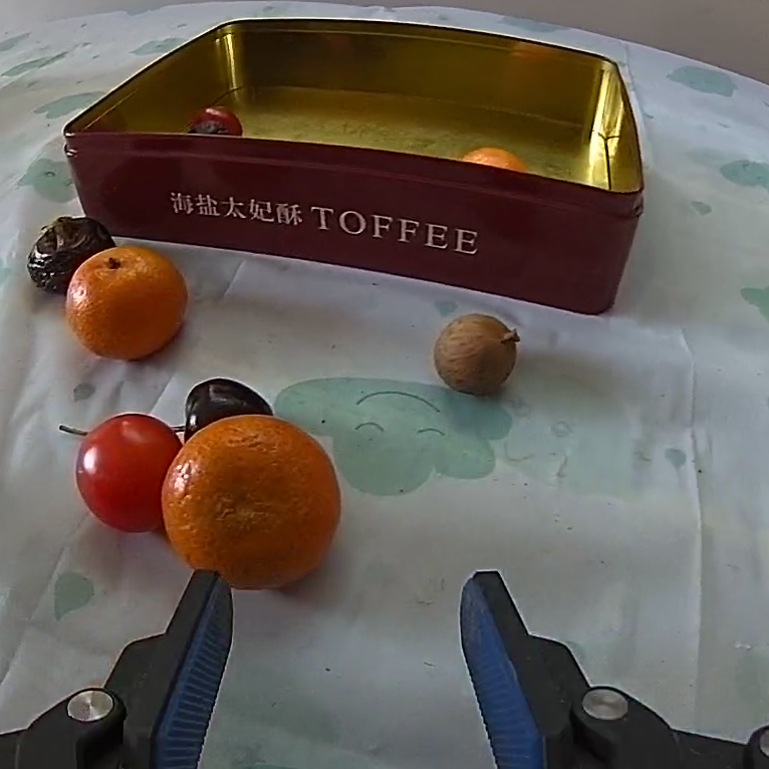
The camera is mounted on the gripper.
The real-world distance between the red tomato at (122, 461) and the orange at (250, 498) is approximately 40 mm.
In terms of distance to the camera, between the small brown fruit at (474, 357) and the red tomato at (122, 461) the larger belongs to the small brown fruit.
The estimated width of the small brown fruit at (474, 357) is 24 mm.
